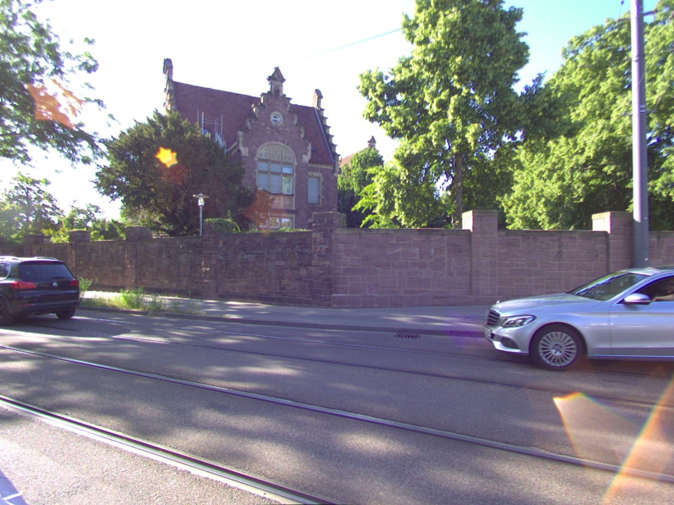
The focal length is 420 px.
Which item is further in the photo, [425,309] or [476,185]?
[476,185]

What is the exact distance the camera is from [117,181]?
22739 millimetres

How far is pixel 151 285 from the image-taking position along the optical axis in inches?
652

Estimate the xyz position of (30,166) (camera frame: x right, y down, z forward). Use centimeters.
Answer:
(-1665, -454, 2185)

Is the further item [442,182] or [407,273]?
[442,182]

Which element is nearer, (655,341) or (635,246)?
(655,341)

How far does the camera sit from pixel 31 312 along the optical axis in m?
9.15

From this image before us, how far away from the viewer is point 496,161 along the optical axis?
69.9ft

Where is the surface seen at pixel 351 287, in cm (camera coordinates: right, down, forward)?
(41, 97, 1221)

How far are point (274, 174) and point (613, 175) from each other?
2539 centimetres

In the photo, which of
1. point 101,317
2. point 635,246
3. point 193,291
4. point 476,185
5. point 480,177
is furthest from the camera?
point 476,185

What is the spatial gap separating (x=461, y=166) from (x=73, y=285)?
53.9 ft

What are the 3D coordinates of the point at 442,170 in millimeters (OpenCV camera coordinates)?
(5055, -3849, 20692)

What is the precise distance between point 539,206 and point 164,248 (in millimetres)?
35423

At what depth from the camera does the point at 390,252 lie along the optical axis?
1231cm

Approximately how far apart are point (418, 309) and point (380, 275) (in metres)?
1.45

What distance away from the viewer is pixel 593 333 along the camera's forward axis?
5.97 meters

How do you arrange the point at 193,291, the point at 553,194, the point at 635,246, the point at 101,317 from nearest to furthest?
the point at 101,317 → the point at 635,246 → the point at 193,291 → the point at 553,194

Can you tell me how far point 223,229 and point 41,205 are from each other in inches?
1652

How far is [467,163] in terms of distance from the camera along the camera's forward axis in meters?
20.1

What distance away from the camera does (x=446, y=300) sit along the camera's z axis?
12354 millimetres

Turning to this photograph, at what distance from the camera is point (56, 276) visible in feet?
31.5

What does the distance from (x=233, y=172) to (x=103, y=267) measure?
806 cm
